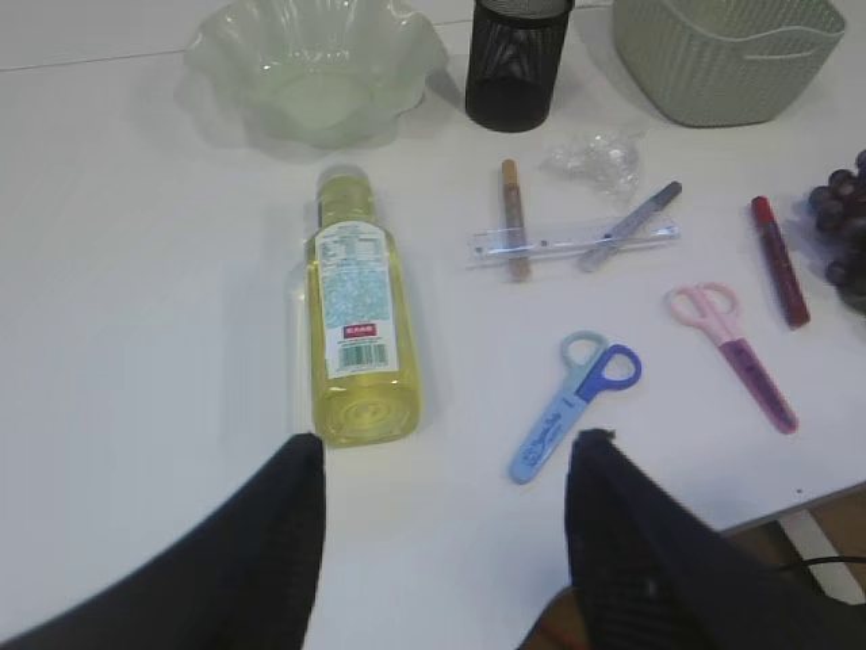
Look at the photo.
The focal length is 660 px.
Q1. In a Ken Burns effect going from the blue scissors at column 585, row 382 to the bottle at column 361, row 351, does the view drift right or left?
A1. Left

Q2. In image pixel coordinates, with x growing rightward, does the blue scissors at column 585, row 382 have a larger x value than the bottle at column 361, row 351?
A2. Yes

